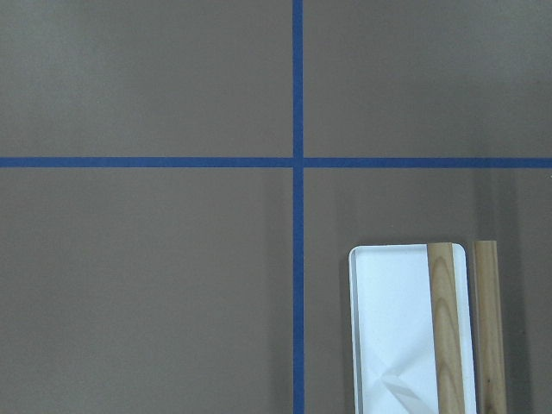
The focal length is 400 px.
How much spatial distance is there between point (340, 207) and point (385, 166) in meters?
0.059

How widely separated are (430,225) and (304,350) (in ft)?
0.547

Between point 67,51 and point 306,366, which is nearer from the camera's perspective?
point 306,366

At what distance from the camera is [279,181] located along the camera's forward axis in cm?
38.6

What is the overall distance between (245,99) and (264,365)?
0.253 meters

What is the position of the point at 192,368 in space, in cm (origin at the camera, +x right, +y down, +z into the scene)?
(-7.7, 14.6, 36.8)

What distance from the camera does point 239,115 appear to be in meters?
0.393

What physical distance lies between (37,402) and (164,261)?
171 millimetres

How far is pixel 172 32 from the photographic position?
40.2 cm

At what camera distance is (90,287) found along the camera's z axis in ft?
1.235

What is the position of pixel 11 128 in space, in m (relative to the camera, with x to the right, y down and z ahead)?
(-0.261, -0.080, 0.393)

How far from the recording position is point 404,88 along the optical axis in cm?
39.4

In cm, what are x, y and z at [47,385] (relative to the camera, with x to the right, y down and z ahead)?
(-21.0, 16.2, 36.7)

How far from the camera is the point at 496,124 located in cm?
39.0

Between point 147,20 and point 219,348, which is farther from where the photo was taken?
point 147,20

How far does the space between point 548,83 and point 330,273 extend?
11.24 inches

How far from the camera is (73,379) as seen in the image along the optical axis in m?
0.367

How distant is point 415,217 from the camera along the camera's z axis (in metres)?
0.381

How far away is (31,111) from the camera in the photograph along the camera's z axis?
39.5cm

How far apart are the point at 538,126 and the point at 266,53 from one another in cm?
27.5
